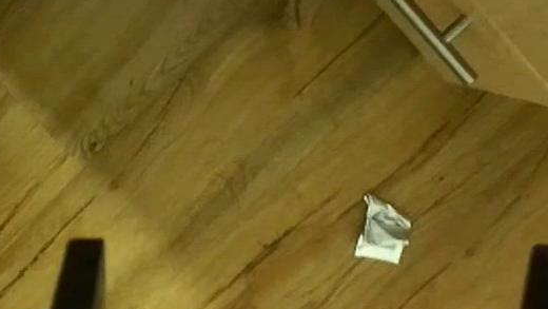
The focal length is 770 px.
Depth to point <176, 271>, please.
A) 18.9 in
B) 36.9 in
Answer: B) 36.9 in
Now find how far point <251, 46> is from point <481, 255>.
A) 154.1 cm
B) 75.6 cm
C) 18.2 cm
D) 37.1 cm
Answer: D) 37.1 cm
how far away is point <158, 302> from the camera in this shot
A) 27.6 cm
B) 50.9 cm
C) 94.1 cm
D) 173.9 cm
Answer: C) 94.1 cm
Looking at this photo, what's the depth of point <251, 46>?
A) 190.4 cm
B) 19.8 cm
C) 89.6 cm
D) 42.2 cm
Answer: C) 89.6 cm
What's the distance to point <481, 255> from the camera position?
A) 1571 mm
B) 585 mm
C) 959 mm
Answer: C) 959 mm
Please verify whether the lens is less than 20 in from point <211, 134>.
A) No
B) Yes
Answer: A) No
